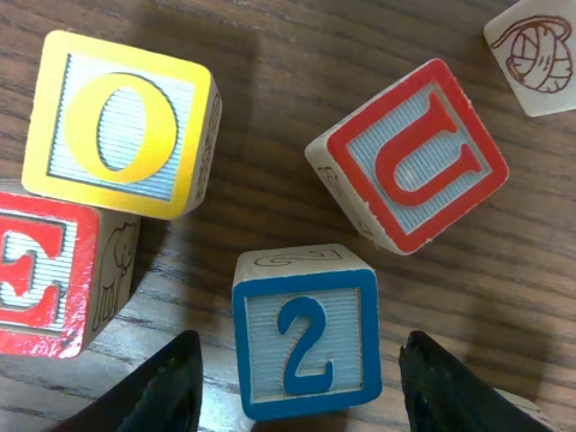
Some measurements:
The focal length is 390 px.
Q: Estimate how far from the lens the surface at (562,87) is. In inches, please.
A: ~3.6 inches
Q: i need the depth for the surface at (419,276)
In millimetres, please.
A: ~111 millimetres
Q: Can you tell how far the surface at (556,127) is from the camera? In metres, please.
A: ~0.110 metres
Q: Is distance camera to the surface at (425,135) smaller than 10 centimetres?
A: yes
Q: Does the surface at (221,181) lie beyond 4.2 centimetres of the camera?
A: yes
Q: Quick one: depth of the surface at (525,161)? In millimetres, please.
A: ~110 millimetres
